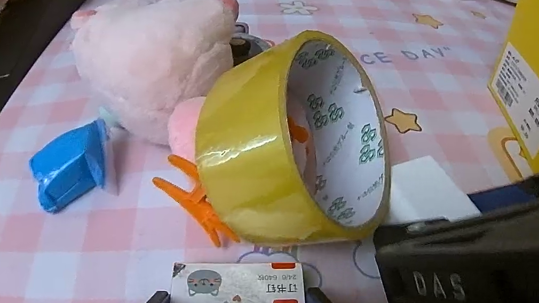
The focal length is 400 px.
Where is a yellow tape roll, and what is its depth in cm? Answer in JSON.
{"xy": [252, 180], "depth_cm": 13.6}
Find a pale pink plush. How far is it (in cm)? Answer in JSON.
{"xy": [145, 57], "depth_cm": 17.6}
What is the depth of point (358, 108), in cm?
18.6
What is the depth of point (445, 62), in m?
0.308
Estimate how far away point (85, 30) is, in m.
0.196
